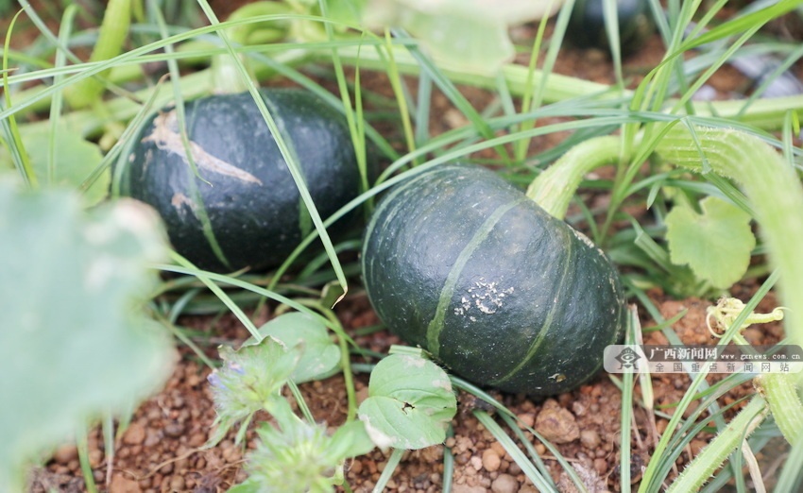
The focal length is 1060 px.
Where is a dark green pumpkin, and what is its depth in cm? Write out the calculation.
Position in the image: (490, 281)
Endpoints: (375, 212), (602, 349)
Size in the image = sqrt((602 - 375)^2 + (349 - 212)^2) = 265 px
Physical size: about 15.3 cm
Distance from the camera = focal length * physical size / size in the image = 1060 * 15.3 / 265 = 61.2 cm
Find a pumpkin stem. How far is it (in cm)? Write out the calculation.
Position in the image: (572, 173)
Endpoints: (537, 203), (617, 136)
Size in the image = sqrt((617 - 537)^2 + (203 - 136)^2) = 104 px
Physical size: about 6.5 cm
Distance from the camera = focal length * physical size / size in the image = 1060 * 6.5 / 104 = 66.2 cm
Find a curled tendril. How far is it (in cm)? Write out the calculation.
Position in the image: (733, 312)
Endpoints: (706, 316), (787, 309)
Size in the image = sqrt((787 - 706)^2 + (316 - 309)^2) = 81 px
Physical size: about 4.8 cm
Distance from the camera = focal length * physical size / size in the image = 1060 * 4.8 / 81 = 62.8 cm
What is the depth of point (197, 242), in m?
0.69
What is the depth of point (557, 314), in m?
0.60
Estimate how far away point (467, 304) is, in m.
0.60
